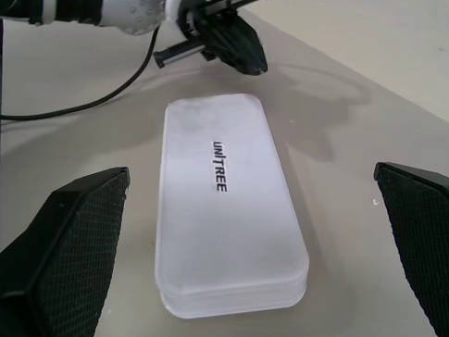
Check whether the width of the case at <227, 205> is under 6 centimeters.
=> no
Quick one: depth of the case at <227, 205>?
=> 9 inches
